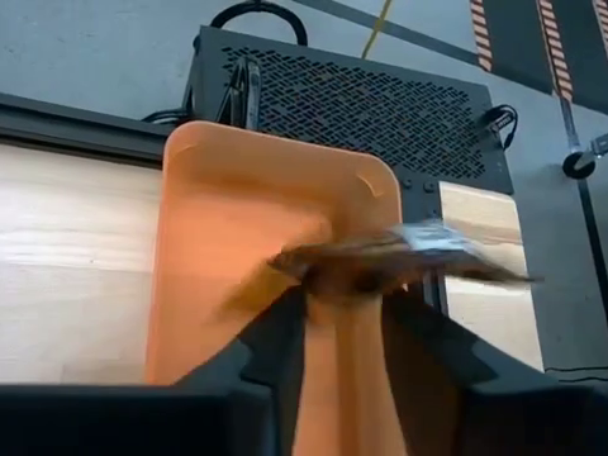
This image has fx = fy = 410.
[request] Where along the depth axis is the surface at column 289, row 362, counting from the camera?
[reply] About 70 millimetres from the camera.
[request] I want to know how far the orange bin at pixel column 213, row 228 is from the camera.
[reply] Somewhere near 246 millimetres.
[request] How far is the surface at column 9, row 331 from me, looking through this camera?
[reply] Looks like 197 millimetres.
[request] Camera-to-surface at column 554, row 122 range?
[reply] 1917 millimetres.
